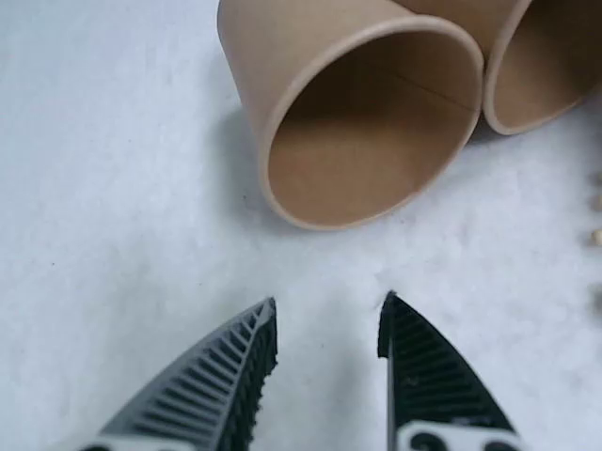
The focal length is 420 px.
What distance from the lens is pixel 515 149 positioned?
152 mm

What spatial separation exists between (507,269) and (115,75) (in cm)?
21.1

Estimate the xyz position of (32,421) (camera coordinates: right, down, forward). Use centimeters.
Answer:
(-10.9, 7.9, 17.1)

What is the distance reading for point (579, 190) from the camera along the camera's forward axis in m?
0.141

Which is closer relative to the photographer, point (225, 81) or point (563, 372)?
point (563, 372)

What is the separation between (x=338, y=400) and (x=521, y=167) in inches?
4.01

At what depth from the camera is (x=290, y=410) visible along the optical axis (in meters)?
0.145

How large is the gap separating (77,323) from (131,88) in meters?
0.120

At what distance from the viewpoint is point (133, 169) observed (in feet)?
0.660

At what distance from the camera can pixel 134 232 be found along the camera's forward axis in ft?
0.615

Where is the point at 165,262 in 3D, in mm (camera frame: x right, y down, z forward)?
(-57, 15, 178)

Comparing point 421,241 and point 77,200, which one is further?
point 77,200

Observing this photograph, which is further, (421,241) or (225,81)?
(225,81)

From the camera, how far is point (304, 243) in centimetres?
16.3

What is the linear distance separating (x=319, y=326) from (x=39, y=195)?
16.0cm

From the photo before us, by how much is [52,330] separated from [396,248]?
0.149 m

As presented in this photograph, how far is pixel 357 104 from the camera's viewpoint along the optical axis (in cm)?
17.9

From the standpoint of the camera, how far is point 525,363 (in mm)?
129

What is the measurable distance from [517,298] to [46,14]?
30.8cm

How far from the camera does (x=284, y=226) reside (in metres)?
0.170

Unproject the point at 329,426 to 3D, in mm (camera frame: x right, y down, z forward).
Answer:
(9, 65, 139)
